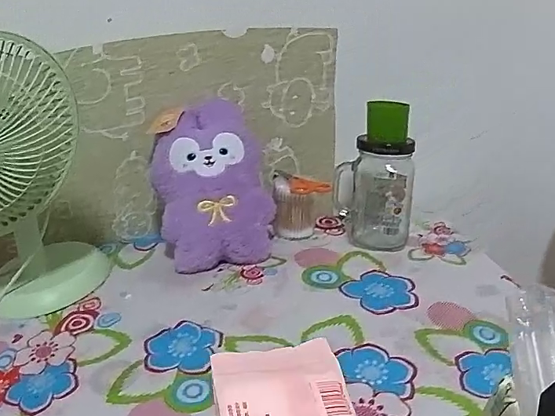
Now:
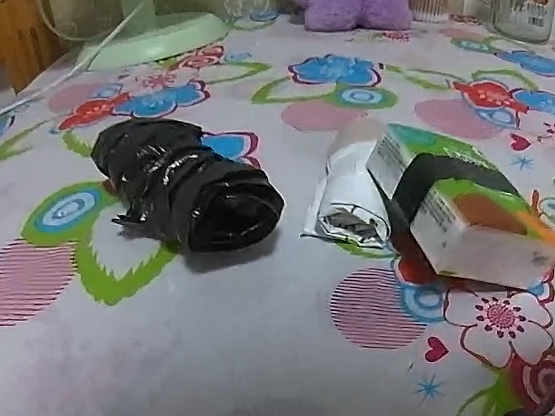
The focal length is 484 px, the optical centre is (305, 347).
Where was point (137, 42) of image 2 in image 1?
[31, 291]
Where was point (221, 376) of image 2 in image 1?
out of view
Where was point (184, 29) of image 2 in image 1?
[70, 275]
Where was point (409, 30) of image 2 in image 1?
[267, 261]
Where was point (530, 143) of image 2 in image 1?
out of view
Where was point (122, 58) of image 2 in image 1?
[18, 309]
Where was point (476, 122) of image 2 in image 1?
out of view
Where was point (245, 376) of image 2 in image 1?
out of view
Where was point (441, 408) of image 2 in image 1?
out of view
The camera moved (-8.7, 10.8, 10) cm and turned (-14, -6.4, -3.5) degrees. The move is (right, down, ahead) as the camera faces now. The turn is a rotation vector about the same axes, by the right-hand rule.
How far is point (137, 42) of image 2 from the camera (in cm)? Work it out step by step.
Match in image 1: (31, 291)
Lens distortion: too large to triangulate
Depth ~ 39.7 cm
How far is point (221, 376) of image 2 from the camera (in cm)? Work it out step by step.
Match in image 1: out of view, so can't triangulate
Depth ~ 15.3 cm
